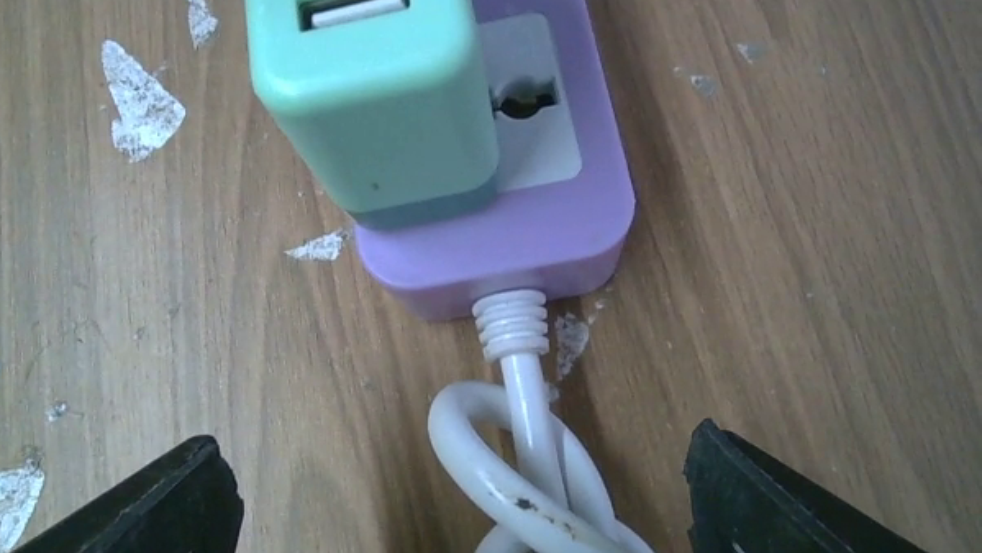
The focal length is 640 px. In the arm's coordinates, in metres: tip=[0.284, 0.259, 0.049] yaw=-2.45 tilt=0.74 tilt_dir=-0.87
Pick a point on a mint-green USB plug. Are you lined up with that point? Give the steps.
Mint-green USB plug: at (368, 71)
Going straight down, the gripper lands at: (463, 470)
Gap right in the picture ≈ -0.009 m
Gap up in the picture ≈ 0.042 m
Picture right, in the arm's axes = (cos(yaw), sin(yaw)) = (cos(-2.45), sin(-2.45)) = (-0.770, -0.638)
Picture up, in the arm's axes = (-sin(yaw), cos(yaw)) = (0.638, -0.770)
Move = gap right · picture right + gap up · picture up = -0.009 · (-0.770, -0.638) + 0.042 · (0.638, -0.770) = (0.034, -0.027) m
Goal = tip + move = (0.284, 0.259) + (0.034, -0.027) = (0.318, 0.232) m
Length of the move = √(0.034² + (-0.027)²) = 0.043 m
Lined up (within 0.02 m)? 0.043 ≥ 0.02, so no
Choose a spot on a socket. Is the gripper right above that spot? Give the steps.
Socket: at (550, 235)
Going straight down, the gripper lands at: (463, 470)
Gap right in the picture ≈ 0.015 m
Gap up in the picture ≈ 0.037 m
Picture right, in the arm's axes = (cos(yaw), sin(yaw)) = (cos(-2.45), sin(-2.45)) = (-0.770, -0.638)
Picture up, in the arm's axes = (-sin(yaw), cos(yaw)) = (0.638, -0.770)
Move = gap right · picture right + gap up · picture up = 0.015 · (-0.770, -0.638) + 0.037 · (0.638, -0.770) = (0.012, -0.038) m
Goal = tip + move = (0.284, 0.259) + (0.012, -0.038) = (0.296, 0.221) m
Length of the move = √(0.012² + (-0.038)²) = 0.040 m
Lined up (within 0.02 m)? 0.040 ≥ 0.02, so no
